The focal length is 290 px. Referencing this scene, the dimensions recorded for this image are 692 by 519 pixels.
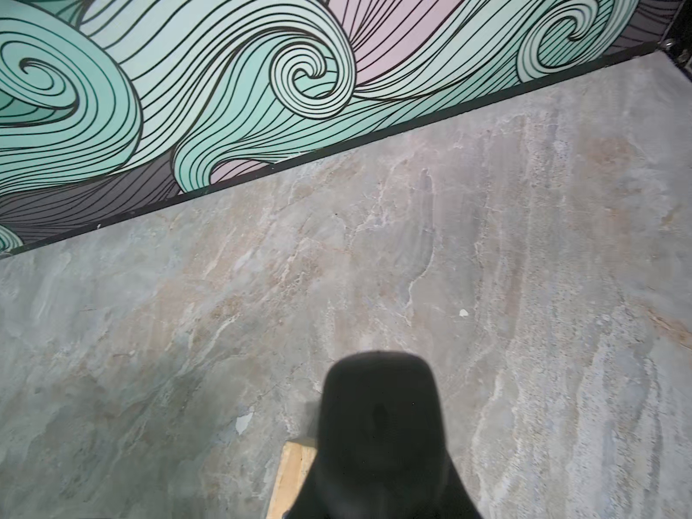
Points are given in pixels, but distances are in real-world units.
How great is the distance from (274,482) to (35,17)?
494mm

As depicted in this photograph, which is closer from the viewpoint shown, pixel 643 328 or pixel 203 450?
pixel 643 328

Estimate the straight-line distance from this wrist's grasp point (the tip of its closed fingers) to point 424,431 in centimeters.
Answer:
3.6

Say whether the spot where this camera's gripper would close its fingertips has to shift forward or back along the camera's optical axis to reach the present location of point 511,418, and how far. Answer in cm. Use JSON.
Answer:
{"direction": "forward", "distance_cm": 13.9}

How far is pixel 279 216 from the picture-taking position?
16.37 inches

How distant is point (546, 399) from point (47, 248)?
29.66 inches

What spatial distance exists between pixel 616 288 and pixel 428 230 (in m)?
0.185

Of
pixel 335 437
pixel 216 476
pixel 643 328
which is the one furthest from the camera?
pixel 216 476

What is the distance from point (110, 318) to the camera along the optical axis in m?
0.436

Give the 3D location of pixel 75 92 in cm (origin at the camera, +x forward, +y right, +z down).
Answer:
(39.8, -33.0, -19.2)

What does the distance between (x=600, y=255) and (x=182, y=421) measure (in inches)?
18.06

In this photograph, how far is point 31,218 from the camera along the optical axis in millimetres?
573

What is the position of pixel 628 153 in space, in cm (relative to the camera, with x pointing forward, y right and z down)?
(28.7, 31.2, -10.9)

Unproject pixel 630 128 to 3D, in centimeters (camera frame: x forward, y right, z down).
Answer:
(29.7, 32.6, -14.0)

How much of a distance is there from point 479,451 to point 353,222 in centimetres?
25.8

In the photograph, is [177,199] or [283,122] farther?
[177,199]

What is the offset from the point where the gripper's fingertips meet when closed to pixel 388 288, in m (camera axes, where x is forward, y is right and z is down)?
(0.223, 0.037, -0.020)

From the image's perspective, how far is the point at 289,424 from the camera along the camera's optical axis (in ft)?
0.964

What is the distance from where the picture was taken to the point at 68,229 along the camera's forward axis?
0.558 metres

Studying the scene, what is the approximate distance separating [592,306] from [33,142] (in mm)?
715

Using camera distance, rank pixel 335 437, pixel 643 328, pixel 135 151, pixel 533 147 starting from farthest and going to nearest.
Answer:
1. pixel 135 151
2. pixel 533 147
3. pixel 643 328
4. pixel 335 437

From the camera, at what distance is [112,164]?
48.9 cm

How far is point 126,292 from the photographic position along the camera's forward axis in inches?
17.68

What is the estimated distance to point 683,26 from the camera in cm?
33.0

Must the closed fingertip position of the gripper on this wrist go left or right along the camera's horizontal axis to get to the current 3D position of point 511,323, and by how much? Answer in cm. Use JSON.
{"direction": "right", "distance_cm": 14.8}

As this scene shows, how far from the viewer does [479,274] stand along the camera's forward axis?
0.953 feet

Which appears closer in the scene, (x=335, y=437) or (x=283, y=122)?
(x=335, y=437)
